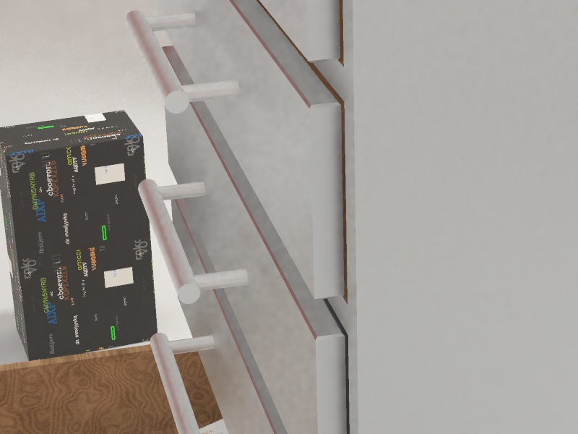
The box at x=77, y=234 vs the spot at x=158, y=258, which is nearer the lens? The box at x=77, y=234, it seems.
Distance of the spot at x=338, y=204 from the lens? Around 571 mm.
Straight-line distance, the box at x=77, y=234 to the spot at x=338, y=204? Approximately 594 mm.
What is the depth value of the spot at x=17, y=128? 1145 mm or so.
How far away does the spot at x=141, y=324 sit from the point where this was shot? It's roughly 1183 mm from the lens.
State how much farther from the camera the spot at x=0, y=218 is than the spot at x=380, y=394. It's 836 mm deeper.
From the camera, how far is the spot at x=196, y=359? Close to 1026 mm.
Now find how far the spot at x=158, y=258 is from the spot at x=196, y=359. Roughly 315 mm in a straight line.
